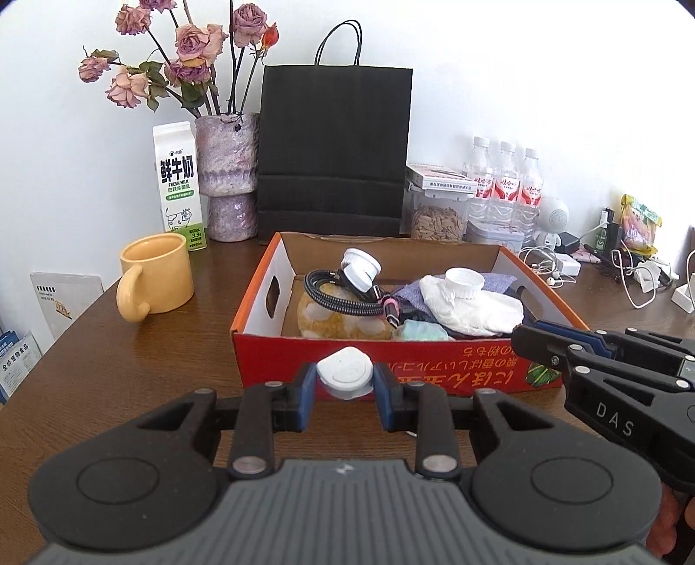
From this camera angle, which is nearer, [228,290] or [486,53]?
[228,290]

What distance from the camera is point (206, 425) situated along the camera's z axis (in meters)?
0.078

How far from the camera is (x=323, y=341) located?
23.1 centimetres

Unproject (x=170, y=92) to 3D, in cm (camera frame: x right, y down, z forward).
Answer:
(-29.8, -33.7, 41.6)

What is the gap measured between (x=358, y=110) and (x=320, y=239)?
23.3 cm

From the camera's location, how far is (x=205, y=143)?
0.481 meters

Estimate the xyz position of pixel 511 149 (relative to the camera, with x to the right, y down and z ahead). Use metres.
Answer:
(0.337, -0.287, 0.552)

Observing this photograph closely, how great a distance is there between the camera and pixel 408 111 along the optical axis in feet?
1.500

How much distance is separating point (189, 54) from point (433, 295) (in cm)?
46.6

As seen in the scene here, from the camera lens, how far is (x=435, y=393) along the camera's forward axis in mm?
95

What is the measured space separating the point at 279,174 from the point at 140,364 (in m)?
0.382

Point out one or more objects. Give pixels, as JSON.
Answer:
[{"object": "red cardboard box", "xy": [391, 360]}, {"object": "braided black cable", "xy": [342, 304]}]

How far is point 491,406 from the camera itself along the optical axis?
0.083m

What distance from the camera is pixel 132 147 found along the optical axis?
0.585 metres

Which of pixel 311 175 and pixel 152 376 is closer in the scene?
pixel 152 376

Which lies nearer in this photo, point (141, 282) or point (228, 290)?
point (141, 282)

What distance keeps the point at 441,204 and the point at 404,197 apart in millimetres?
73

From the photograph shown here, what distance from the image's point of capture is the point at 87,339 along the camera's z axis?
30.4 centimetres
